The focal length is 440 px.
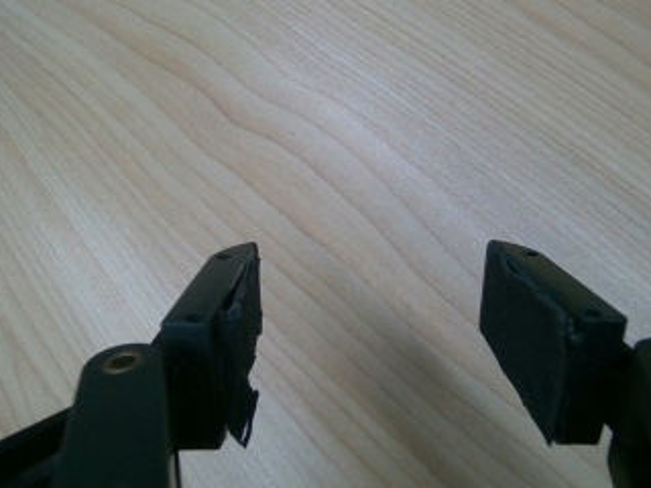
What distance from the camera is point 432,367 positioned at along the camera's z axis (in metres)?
0.131

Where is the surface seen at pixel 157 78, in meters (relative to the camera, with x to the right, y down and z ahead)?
(-0.067, -0.067, 0.178)

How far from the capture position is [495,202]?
144 millimetres

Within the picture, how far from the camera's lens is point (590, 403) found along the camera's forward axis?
0.069m

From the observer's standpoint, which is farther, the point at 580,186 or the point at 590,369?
the point at 580,186

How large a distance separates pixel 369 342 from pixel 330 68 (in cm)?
10.4

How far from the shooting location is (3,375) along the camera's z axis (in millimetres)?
148

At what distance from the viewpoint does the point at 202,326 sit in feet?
0.222

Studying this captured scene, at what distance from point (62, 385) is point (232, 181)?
87mm

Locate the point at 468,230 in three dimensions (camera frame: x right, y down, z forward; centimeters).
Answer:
(4.7, -0.4, 14.3)

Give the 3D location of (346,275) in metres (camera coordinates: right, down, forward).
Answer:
(0.007, 0.010, 0.143)

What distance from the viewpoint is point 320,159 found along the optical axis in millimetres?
158

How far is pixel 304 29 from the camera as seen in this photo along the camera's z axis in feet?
0.578

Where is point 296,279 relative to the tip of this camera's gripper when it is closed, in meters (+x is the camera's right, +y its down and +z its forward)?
(-0.021, 0.005, 0.033)

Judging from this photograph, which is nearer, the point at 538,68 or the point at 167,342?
the point at 167,342

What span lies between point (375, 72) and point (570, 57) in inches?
2.78

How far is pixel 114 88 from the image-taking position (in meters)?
0.179

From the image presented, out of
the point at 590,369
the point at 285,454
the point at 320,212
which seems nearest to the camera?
the point at 590,369

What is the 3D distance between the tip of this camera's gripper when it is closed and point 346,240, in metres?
0.036

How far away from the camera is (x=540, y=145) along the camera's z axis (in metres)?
0.148

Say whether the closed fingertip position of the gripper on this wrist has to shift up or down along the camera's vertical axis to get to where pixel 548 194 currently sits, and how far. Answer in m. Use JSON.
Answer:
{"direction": "up", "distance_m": 0.023}

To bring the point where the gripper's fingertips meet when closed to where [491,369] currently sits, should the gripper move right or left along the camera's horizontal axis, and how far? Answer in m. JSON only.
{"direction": "right", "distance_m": 0.038}

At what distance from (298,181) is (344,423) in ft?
0.265

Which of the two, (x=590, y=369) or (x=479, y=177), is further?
(x=479, y=177)

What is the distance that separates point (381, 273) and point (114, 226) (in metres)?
0.096

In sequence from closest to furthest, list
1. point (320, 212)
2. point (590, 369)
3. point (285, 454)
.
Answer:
point (590, 369)
point (285, 454)
point (320, 212)

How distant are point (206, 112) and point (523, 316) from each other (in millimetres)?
137
